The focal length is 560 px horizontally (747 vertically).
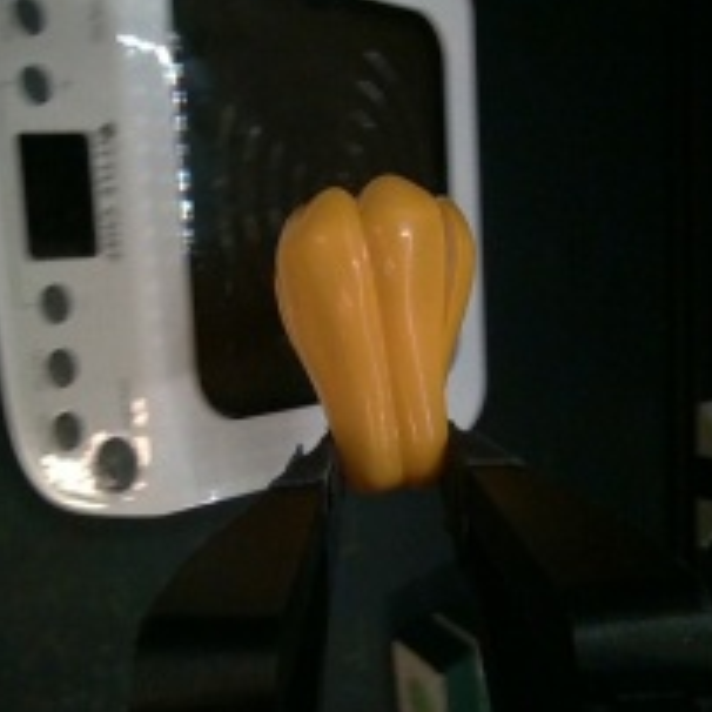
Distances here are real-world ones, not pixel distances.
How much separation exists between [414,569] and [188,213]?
0.163 m

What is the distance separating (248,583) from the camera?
8.0 centimetres

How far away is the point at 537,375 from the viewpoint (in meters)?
0.301

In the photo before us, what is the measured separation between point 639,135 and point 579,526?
31.8 cm

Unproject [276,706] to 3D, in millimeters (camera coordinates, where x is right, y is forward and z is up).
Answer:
(-10, 69, -34)

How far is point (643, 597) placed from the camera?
7.1 cm

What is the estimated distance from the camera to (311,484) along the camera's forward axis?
112 mm

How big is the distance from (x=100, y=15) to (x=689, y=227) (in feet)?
1.141

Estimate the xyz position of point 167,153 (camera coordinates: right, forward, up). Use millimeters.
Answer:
(-59, 177, 48)

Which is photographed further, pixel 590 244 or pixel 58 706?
pixel 590 244

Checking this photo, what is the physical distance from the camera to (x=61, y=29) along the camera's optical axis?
0.543 feet

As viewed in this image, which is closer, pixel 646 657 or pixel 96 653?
pixel 646 657

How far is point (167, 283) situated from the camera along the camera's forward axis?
178 millimetres

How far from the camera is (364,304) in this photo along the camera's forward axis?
12.3 cm

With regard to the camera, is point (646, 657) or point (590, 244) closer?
point (646, 657)

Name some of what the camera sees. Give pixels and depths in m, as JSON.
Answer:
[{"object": "stove", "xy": [237, 209], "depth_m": 0.191}]

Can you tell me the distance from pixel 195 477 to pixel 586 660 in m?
0.141

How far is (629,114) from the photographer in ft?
1.116
